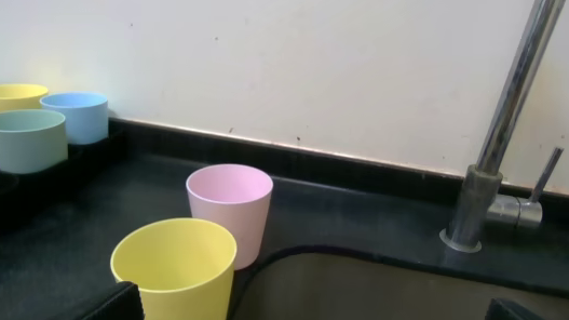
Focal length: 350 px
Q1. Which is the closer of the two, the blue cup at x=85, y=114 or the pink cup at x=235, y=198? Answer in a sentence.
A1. I'd say the pink cup.

